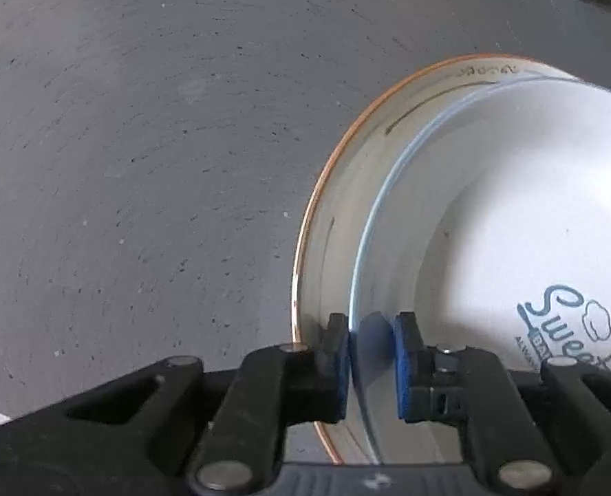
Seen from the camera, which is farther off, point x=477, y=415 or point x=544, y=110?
point x=544, y=110
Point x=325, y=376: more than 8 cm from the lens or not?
yes
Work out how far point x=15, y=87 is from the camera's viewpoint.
17.3 cm
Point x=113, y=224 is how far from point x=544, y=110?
16.5 cm
